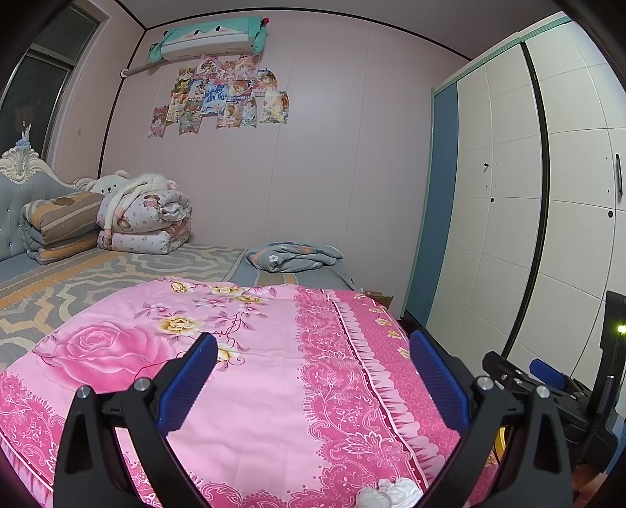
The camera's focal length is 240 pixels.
Q1. Give me the direct distance from the spot at pixel (x=391, y=147) to the spot at pixel (x=490, y=176). Use inches. No need to be exact. Reply in plain English.
A1. Best guess: 34 inches.

Q2. Locate a pink floral bedspread and estimate the distance from the camera (inches).
A2. (x=254, y=351), 19 inches

